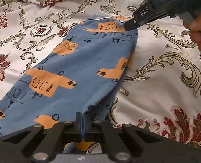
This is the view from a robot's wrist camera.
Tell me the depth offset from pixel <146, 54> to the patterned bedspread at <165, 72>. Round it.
-4 cm.
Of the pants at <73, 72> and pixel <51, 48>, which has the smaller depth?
The pants at <73, 72>.
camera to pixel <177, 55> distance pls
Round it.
23 cm.
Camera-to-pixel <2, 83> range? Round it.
26 cm.
